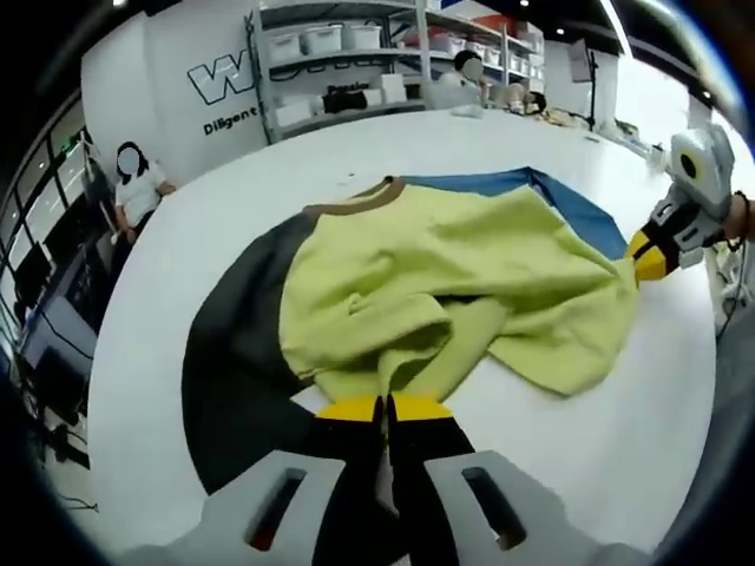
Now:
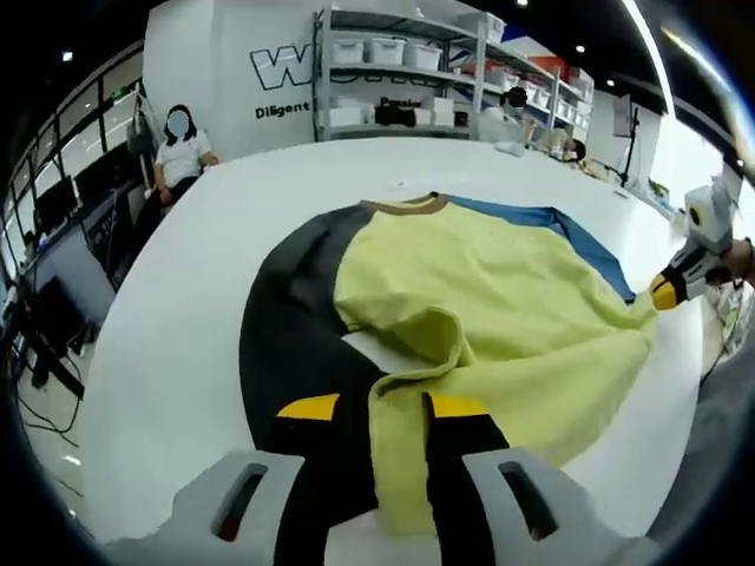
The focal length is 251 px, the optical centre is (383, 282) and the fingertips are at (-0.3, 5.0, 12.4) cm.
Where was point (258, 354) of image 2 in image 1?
[205, 438]
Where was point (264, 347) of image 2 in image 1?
[210, 429]
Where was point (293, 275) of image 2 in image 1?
[232, 325]
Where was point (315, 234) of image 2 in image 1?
[254, 263]
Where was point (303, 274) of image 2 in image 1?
[246, 316]
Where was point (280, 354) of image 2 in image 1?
[230, 430]
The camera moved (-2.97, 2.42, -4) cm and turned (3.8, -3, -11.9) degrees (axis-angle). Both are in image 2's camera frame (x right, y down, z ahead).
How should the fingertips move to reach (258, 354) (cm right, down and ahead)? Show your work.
In image 1: (205, 438)
Lens distortion: too large to triangulate
Depth by eye ≈ 13.3 cm
Right of the camera ≈ -7.5 cm
Down from the camera ≈ 4.3 cm
From the fingertips = (right, down, depth) − fingertips = (-7.5, 4.3, 13.3) − (-0.3, 5.0, 12.4) = (-7.2, -0.7, 0.9) cm
Between the fingers? no
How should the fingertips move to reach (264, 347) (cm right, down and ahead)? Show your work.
In image 1: (210, 429)
Lens distortion: too large to triangulate
Depth by eye ≈ 13.8 cm
Right of the camera ≈ -7.3 cm
Down from the camera ≈ 4.0 cm
From the fingertips = (right, down, depth) − fingertips = (-7.3, 4.0, 13.8) − (-0.3, 5.0, 12.4) = (-7.0, -1.0, 1.4) cm
Between the fingers? no
